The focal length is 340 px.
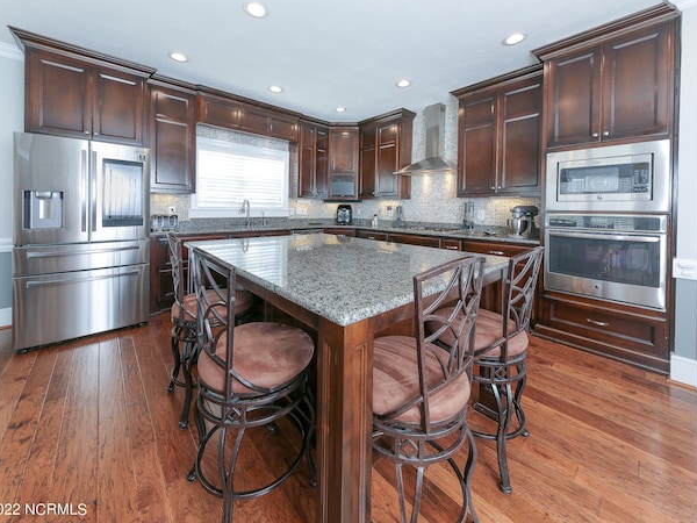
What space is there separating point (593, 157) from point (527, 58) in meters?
1.26

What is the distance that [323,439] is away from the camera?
1017 mm

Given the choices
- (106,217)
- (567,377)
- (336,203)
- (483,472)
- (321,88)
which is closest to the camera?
(483,472)

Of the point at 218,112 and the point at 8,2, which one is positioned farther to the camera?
the point at 218,112

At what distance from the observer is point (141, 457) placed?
1576mm

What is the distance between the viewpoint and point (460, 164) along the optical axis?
4.18m

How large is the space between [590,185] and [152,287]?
4.30 m

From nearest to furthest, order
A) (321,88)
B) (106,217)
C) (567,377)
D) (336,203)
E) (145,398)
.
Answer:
(145,398) → (567,377) → (106,217) → (321,88) → (336,203)

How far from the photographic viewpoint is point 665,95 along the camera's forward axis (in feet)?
8.09

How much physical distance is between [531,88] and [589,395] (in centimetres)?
294

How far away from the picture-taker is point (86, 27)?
9.13ft

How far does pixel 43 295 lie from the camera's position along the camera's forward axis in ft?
9.27

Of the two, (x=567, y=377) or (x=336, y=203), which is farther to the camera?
(x=336, y=203)

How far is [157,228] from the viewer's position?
3.80 meters

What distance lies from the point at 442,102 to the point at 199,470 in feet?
16.0

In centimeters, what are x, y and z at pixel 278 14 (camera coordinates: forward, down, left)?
(260, -190, 54)

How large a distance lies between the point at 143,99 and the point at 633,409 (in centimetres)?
483

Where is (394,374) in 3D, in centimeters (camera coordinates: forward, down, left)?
(116, 39, -16)

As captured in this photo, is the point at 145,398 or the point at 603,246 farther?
the point at 603,246

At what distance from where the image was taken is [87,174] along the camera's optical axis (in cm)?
296

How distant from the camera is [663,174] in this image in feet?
8.09

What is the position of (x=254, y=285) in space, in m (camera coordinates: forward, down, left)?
(1.38, 0.10, 0.38)

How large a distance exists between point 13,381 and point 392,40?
3.88m
